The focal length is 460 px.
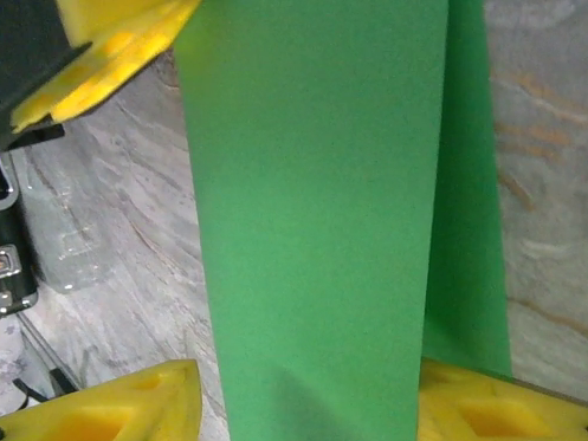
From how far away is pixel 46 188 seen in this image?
322 millimetres

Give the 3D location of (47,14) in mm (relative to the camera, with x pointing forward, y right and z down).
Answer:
(92, -50, -42)

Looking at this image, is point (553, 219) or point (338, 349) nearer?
point (553, 219)

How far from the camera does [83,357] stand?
38.9 centimetres

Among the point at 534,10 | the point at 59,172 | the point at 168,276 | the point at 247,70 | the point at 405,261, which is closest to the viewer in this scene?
the point at 534,10

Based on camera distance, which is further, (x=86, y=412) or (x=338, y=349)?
(x=338, y=349)

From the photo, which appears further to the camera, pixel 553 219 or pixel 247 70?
pixel 247 70

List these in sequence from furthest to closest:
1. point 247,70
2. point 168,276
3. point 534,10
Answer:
point 168,276 → point 247,70 → point 534,10

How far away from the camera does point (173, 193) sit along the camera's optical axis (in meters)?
0.172

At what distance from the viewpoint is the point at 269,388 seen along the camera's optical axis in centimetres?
15.1

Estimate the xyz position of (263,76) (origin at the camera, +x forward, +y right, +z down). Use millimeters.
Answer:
(113, -8, -36)

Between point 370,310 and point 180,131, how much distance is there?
0.090 meters

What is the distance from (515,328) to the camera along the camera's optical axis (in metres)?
0.083

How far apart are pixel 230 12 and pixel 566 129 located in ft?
0.275

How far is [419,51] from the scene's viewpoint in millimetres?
80

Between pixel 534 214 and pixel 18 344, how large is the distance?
0.767 meters

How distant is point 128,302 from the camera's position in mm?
250

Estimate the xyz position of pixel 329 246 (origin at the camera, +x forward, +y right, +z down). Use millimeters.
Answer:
(111, 8, 6)

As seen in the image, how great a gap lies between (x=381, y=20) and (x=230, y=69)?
0.051 m

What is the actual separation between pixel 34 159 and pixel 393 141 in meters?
0.314

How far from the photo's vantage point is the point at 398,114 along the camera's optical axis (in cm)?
8.7

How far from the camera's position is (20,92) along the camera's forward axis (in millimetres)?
97

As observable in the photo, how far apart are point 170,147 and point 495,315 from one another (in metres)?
0.121
